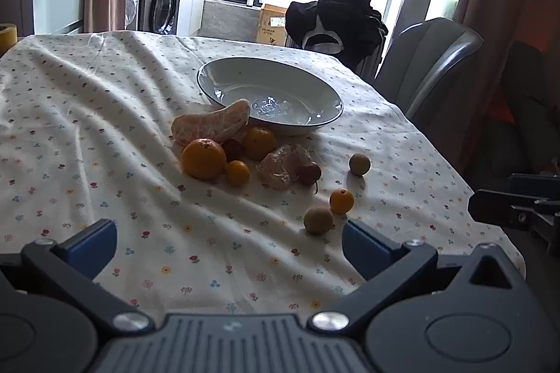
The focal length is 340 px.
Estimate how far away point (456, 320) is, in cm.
5.1
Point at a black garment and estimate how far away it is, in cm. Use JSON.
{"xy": [346, 11], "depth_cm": 130.2}
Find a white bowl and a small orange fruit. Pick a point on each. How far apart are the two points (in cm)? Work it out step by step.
White bowl: at (290, 101), depth ≈ 50.3 cm
Small orange fruit: at (203, 158), depth ≈ 32.8 cm
Gap across the image ≈ 13.9 cm
Depth gap = 50.3 − 32.8 = 17.5 cm
Total distance = √(gap across the image² + depth gap²) = √(13.9² + 17.5²) = 22.3 cm
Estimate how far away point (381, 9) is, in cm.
162.2
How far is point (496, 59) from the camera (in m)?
1.064
